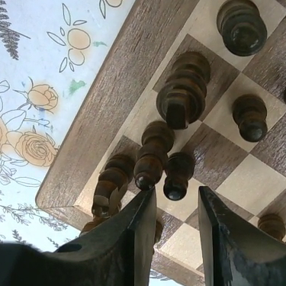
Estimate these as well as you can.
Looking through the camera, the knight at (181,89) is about 9.5 centimeters away.
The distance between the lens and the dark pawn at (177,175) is 14.3 centimeters.
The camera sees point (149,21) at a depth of 13.3 centimeters.
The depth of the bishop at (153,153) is 13.0 centimeters.
